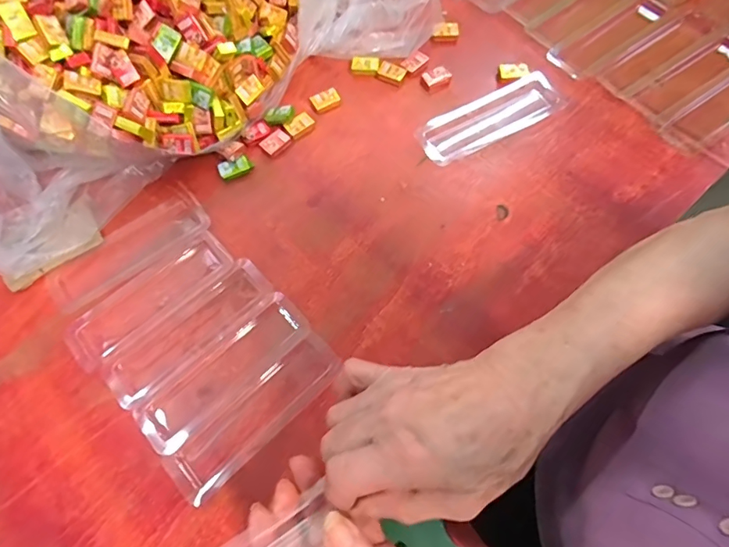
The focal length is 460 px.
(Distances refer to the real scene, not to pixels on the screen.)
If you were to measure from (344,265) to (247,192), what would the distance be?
11.2 centimetres

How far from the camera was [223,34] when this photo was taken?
40.9 centimetres

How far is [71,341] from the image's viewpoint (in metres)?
0.356

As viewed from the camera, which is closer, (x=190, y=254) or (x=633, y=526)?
(x=633, y=526)

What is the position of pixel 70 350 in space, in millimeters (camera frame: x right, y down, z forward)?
(-232, 60, 353)

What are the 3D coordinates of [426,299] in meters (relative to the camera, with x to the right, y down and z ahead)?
(0.048, 0.020, 0.367)

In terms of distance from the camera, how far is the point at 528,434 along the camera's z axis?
23.6 centimetres

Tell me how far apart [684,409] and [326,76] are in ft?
1.322

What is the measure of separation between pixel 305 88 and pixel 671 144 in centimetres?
34.0

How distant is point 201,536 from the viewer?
1.005ft

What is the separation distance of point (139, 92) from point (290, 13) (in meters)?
0.167

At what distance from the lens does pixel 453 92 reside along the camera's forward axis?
17.59 inches

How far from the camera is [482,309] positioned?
0.364 metres

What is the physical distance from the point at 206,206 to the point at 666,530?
15.64 inches

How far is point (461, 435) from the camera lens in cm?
23.0

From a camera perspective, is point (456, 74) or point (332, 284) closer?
point (332, 284)

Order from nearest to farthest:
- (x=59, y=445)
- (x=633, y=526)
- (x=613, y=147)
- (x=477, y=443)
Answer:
(x=477, y=443) < (x=633, y=526) < (x=59, y=445) < (x=613, y=147)

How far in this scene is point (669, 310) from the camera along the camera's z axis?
10.79 inches

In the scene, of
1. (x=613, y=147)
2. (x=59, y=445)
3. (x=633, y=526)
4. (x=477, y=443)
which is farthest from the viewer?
(x=613, y=147)

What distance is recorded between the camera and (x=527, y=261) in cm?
37.8

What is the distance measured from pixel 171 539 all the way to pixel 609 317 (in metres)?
0.312

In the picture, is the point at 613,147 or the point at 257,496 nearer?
the point at 257,496

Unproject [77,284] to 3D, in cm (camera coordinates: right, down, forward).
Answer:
(-24.0, 0.9, 37.5)
